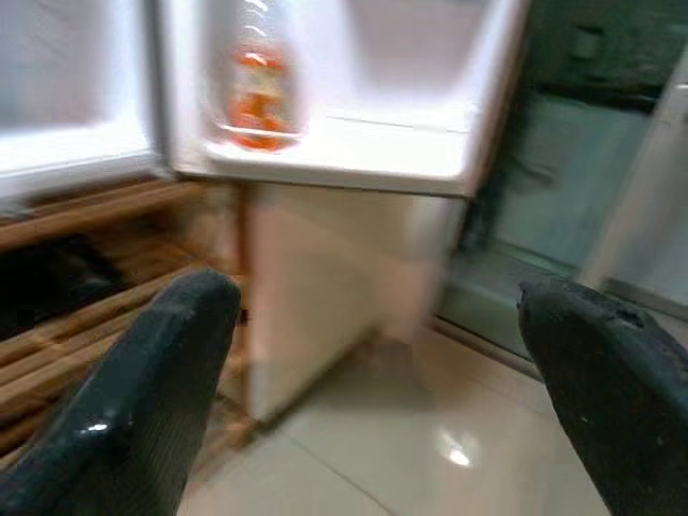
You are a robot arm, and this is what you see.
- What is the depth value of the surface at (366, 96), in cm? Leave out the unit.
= 53.3
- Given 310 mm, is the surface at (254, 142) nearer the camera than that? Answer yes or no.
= no
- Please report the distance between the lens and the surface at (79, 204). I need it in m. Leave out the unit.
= 0.466
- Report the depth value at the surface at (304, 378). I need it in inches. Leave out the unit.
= 37.8
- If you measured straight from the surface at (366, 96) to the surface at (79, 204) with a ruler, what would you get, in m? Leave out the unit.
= 0.346
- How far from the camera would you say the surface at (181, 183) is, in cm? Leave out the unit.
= 56.2
